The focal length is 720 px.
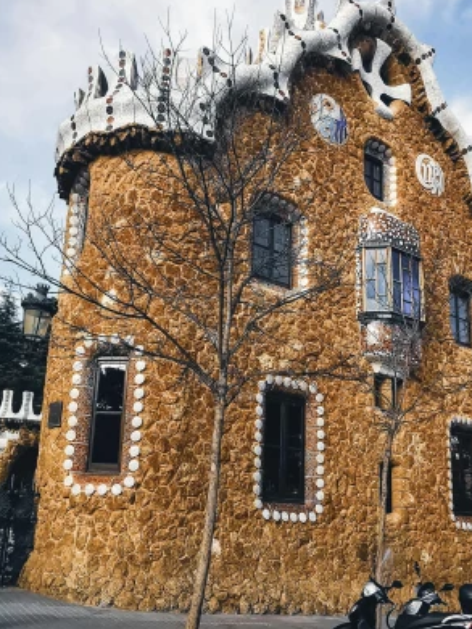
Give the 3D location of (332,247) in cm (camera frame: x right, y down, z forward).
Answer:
(195, -136, 1436)

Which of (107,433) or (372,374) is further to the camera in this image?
(372,374)

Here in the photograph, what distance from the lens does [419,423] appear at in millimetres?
15192

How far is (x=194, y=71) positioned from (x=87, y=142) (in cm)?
234

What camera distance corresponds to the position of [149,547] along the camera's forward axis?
36.4 feet

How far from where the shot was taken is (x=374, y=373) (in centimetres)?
1451

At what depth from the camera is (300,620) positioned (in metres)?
11.8

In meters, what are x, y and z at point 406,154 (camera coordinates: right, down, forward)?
(4.05, -3.81, 16.74)

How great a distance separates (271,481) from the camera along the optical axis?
1280cm

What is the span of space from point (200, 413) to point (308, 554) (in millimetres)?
3291

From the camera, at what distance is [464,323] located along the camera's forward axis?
17.6 metres

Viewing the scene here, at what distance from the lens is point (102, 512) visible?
11.3 meters

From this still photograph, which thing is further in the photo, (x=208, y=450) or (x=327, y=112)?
(x=327, y=112)

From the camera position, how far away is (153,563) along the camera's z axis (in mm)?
11072

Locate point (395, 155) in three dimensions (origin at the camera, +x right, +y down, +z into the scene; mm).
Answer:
(3723, -3715, 16501)

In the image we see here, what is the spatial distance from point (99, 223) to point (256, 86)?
3.86 meters

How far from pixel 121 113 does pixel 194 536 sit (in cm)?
720

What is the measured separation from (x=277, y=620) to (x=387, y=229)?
311 inches

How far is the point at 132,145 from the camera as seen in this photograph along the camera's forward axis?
1251 centimetres

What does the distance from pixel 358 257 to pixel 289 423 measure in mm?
3864
